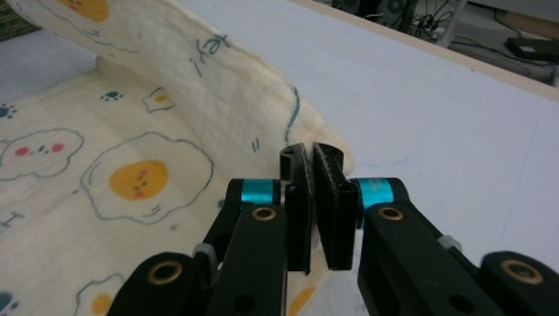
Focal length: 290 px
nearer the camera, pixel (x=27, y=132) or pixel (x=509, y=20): pixel (x=27, y=132)
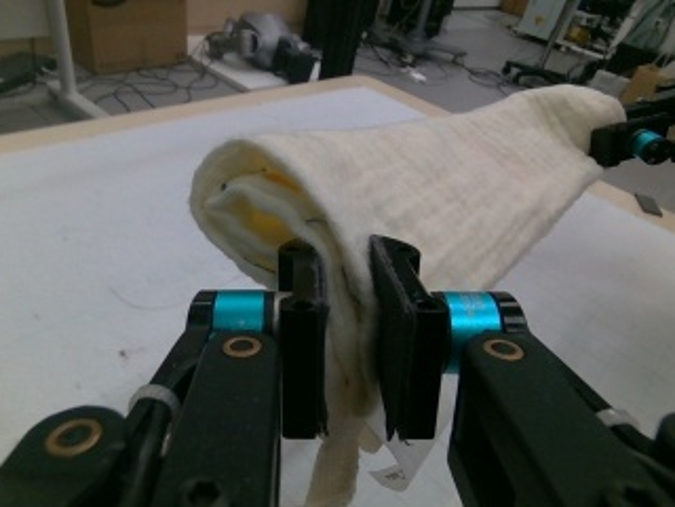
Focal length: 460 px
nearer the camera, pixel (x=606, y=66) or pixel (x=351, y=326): pixel (x=351, y=326)
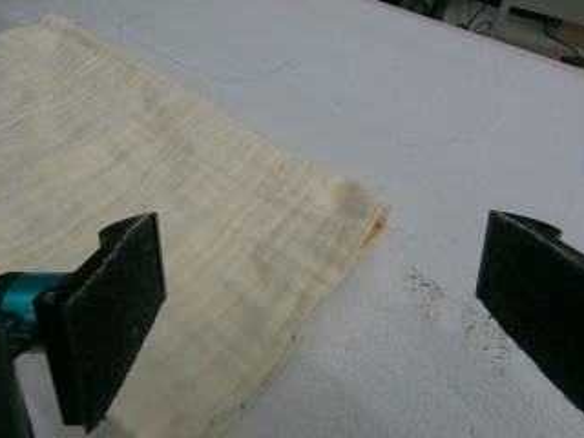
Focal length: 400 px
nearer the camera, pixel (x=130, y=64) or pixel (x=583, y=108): pixel (x=130, y=64)
